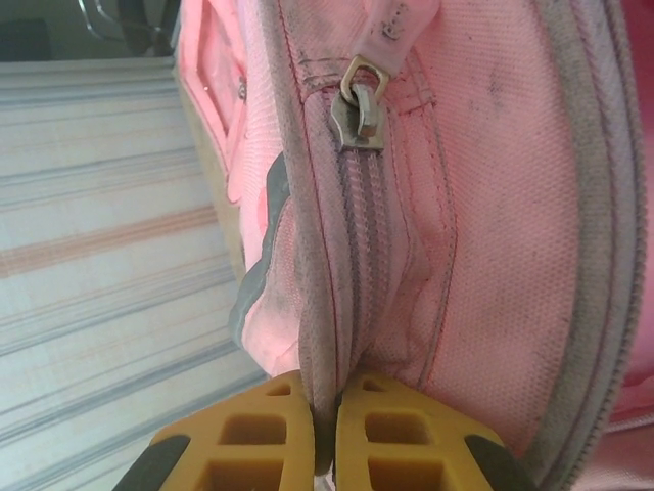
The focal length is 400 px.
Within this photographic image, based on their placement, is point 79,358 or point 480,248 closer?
point 480,248

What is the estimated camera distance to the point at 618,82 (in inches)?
2.76

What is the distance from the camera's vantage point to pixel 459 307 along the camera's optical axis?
8.6 centimetres

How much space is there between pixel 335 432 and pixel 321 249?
3.3cm

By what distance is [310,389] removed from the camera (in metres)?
0.08

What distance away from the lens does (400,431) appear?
72 mm

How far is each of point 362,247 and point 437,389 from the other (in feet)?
0.12

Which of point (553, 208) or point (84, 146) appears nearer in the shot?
point (553, 208)

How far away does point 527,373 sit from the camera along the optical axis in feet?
0.26

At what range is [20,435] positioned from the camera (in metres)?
0.53

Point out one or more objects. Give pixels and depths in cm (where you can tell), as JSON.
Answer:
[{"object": "bag", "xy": [501, 226], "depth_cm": 8.1}, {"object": "zip slider", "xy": [358, 112]}]

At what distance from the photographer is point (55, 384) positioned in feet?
1.82

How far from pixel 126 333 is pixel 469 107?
2.095 feet

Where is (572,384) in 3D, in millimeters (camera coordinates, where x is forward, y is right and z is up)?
(76, 47, -27)

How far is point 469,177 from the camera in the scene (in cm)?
8.5

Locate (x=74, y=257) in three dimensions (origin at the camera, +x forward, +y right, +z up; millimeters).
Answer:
(580, -364, -21)
